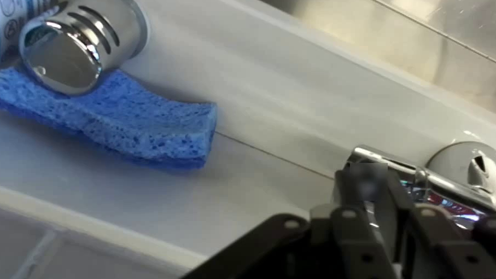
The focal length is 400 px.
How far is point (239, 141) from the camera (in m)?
0.291
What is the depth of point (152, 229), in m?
0.217
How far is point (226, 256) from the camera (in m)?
0.105
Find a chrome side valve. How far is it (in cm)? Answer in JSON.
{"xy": [453, 190], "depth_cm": 22.4}
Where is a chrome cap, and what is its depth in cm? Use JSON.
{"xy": [85, 38], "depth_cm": 19.9}
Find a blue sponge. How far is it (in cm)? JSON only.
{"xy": [119, 122], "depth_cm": 22.0}
